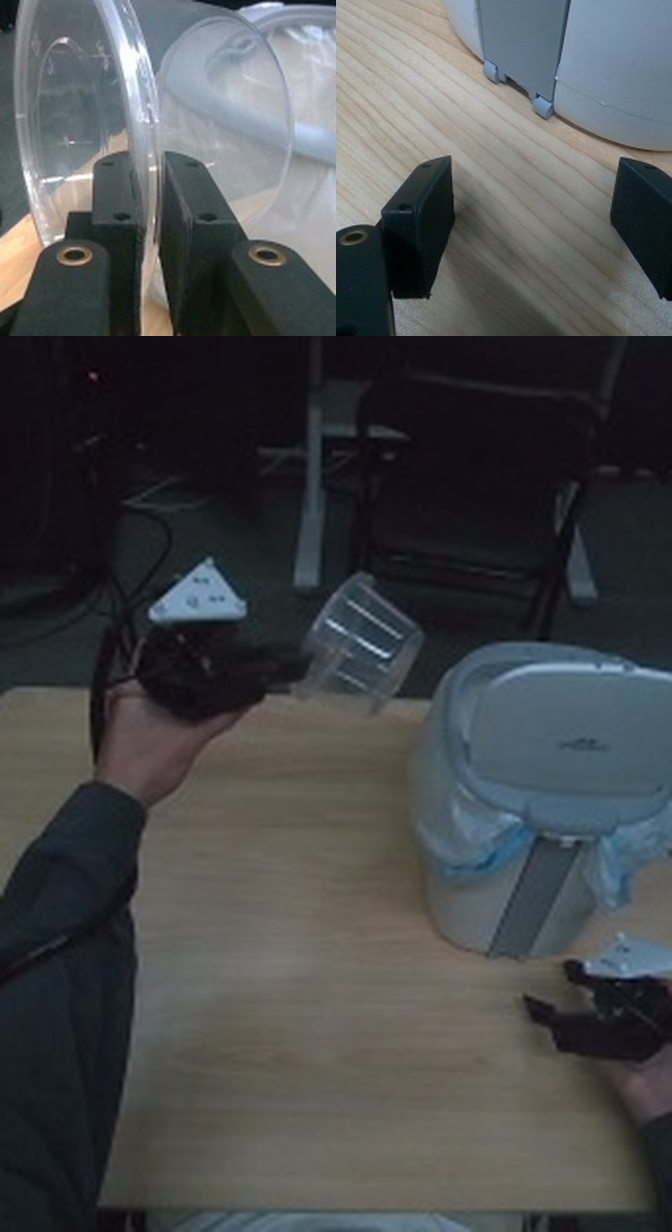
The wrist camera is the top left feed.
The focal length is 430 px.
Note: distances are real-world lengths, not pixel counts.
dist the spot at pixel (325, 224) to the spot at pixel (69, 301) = 7.2 inches
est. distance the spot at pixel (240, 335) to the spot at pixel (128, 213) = 1.1 inches
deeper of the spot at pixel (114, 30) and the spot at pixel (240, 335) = The spot at pixel (114, 30)
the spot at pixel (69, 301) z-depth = 2.4 inches
